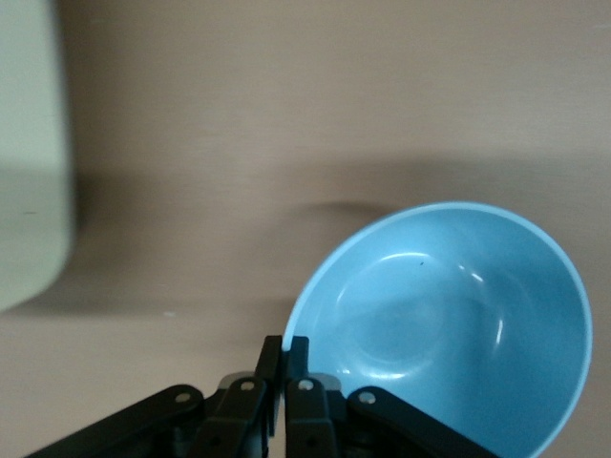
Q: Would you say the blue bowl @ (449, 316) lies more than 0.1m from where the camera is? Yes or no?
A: Yes
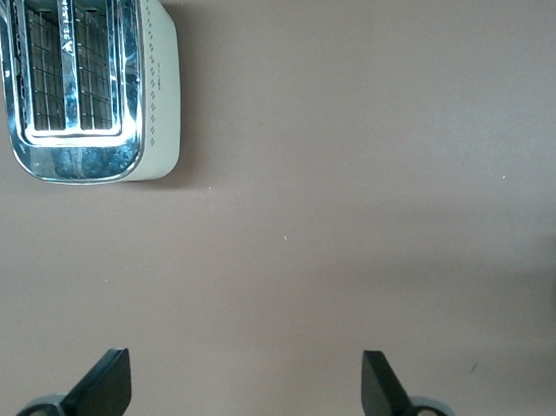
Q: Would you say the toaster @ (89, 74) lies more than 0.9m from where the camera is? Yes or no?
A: No
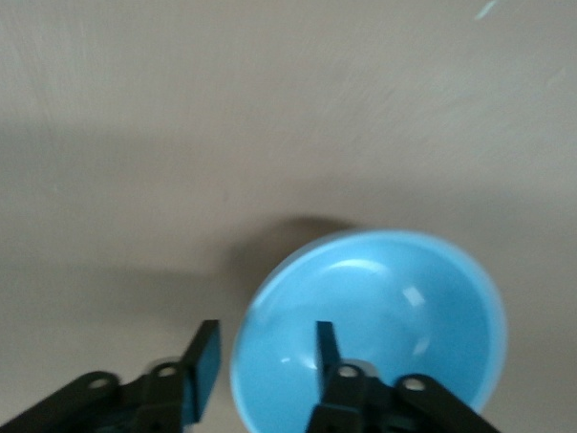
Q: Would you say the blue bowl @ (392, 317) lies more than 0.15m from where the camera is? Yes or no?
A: Yes
